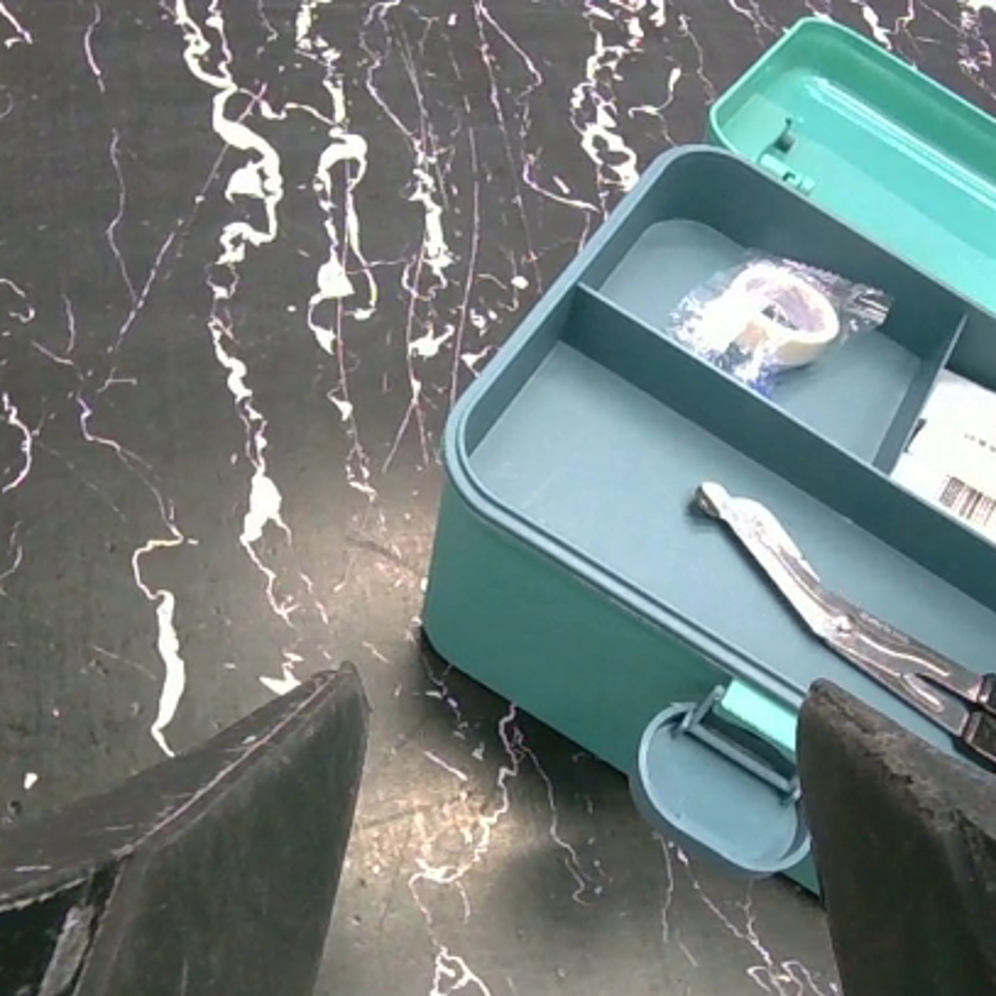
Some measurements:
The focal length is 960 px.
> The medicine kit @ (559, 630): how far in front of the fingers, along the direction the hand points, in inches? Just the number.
3.1
